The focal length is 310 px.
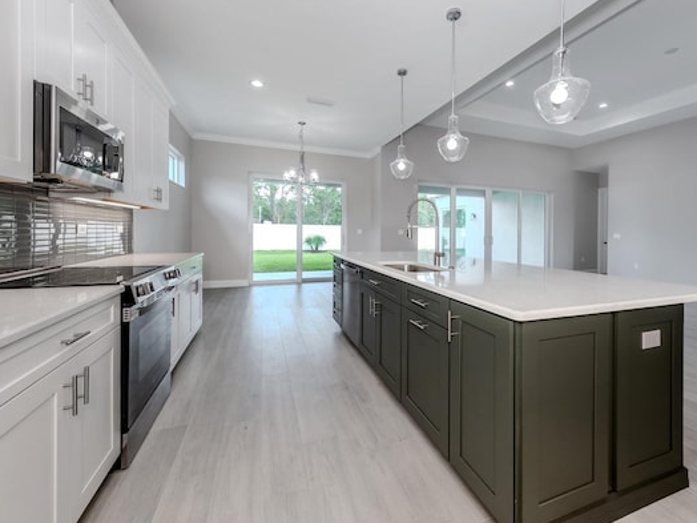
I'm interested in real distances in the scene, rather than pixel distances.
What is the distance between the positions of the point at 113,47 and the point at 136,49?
29 cm

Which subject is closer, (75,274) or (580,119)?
(75,274)

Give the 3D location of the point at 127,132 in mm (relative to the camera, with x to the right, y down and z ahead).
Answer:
(-1606, -939, 2096)

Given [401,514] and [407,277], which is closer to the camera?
[401,514]

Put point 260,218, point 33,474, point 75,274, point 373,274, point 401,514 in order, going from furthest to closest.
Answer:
point 260,218
point 373,274
point 75,274
point 401,514
point 33,474

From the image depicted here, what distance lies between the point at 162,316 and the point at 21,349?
3.82 ft

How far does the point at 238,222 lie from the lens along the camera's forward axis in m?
6.23

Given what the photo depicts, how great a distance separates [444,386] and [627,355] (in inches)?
28.4

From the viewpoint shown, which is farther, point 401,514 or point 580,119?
point 580,119

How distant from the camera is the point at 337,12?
8.21ft

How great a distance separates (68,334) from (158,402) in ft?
3.52

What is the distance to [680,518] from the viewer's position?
1367 millimetres

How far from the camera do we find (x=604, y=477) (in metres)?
1.31

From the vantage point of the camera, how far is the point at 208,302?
193 inches

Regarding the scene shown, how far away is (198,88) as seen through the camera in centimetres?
386

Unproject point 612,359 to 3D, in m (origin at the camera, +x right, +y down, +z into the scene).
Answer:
(1.03, 0.38, 1.28)

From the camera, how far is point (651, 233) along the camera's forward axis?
6590mm

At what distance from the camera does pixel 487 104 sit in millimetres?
5665

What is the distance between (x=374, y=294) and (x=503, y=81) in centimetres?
371

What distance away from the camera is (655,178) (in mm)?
6467

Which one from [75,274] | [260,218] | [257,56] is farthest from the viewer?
[260,218]

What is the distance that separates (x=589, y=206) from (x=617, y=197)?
1.27 metres

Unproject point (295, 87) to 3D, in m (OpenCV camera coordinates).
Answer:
(-0.69, -2.26, 3.84)
